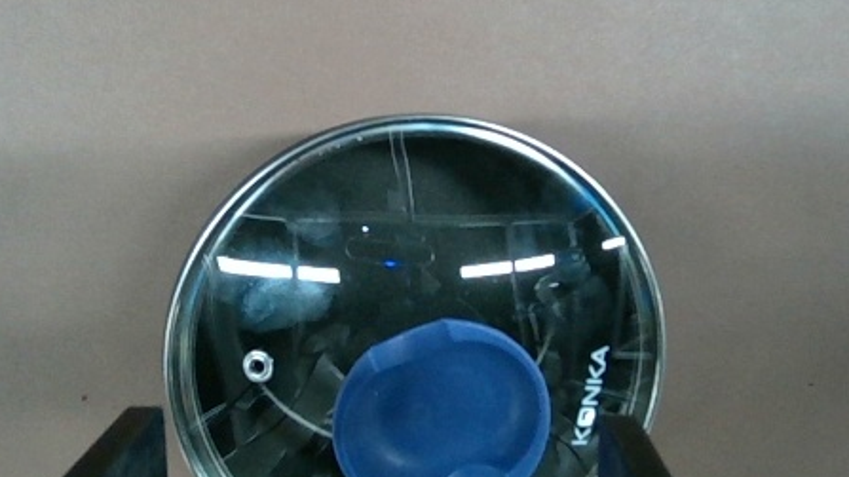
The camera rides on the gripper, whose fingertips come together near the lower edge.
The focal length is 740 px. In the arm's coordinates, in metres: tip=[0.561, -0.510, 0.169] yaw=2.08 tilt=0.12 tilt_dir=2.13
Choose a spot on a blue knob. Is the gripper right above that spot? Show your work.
Blue knob: pixel (443, 426)
Spot straight below the gripper: (374, 387)
Gap right in the image: about 0.019 m
Gap up in the image: about -0.013 m
Image right, in the arm's axes = (cos(yaw), sin(yaw)) = (cos(2.08), sin(2.08)) = (-0.487, 0.873)
Image up, in the arm's axes = (-sin(yaw), cos(yaw)) = (-0.873, -0.487)
Move = gap right * image right + gap up * image up = 0.019 * (-0.487, 0.873) + (-0.013) * (-0.873, -0.487) = (0.002, 0.023) m
Goal = tip + move = (0.561, -0.510) + (0.002, 0.023) = (0.563, -0.487) m
Distance to move = sqrt(0.002^2 + 0.023^2) = 0.023 m
Lined up (within 0.02 m)? 0.023 >= 0.02, so no
